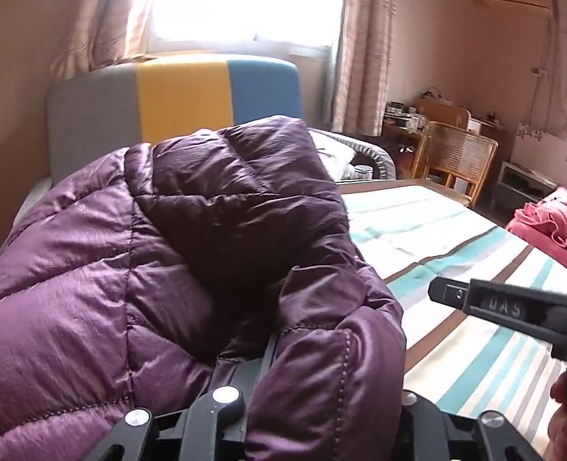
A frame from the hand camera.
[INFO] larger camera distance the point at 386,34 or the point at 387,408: The point at 386,34.
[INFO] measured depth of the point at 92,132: 88.4 cm.
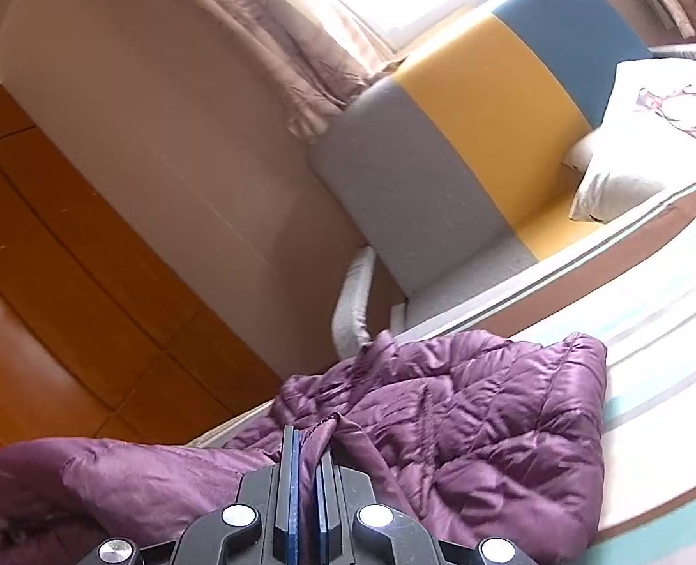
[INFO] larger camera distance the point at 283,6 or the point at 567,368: The point at 283,6.
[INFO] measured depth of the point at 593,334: 29.1 cm.
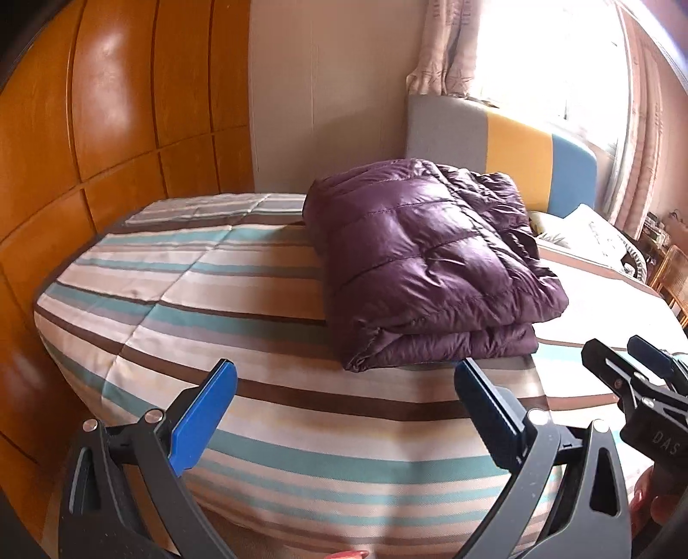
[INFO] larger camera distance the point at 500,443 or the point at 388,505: The point at 388,505.
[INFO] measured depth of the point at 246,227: 46.9 cm.
